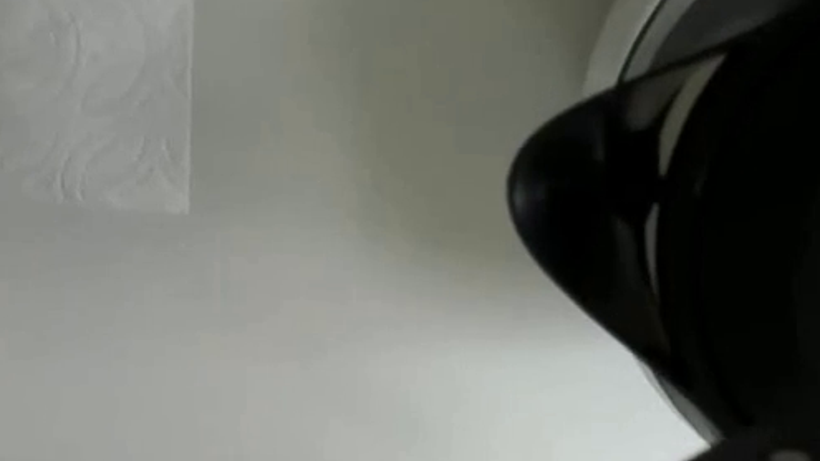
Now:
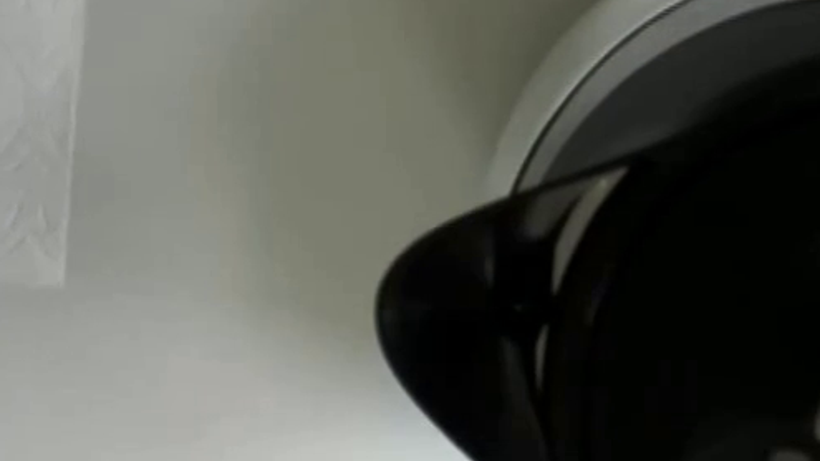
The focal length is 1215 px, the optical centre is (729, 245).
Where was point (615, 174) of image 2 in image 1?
[714, 60]
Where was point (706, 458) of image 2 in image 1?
on the gripper
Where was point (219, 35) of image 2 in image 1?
out of view
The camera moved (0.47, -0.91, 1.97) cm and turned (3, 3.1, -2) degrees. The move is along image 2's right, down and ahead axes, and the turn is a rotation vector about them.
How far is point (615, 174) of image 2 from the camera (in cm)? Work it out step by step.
Same point in image 1: (714, 60)
Lens distortion: small
With the camera's turn undone = (714, 60) rotated by (-3, -3.1, 2) degrees = (654, 123)
Parallax in y = 123 - 174 = -51 px
Pixels from centre = 123 - 245 = -122 px
Depth = (focal length * move down - pixels from centre * move ahead) / parallax = (1215 * (-0.91) - (-122) * 1.97) / (-51) = (-1105.65 - (-240.34)) / (-51) = -865.31 / (-51) = 17.0 cm
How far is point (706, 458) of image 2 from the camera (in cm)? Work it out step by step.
Same point in image 1: it moves with the camera, so can't triangulate
Estimated depth ~ 12.1 cm
